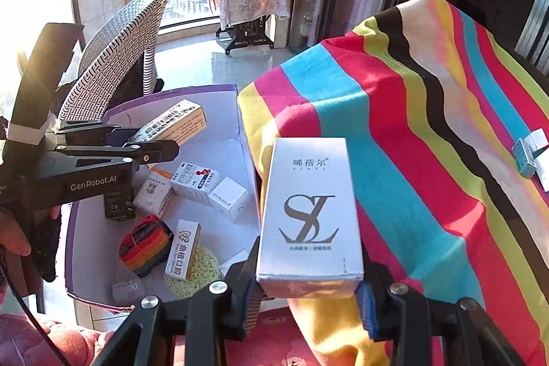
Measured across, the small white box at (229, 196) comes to 0.048 metres.
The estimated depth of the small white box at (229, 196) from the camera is 0.306 metres.
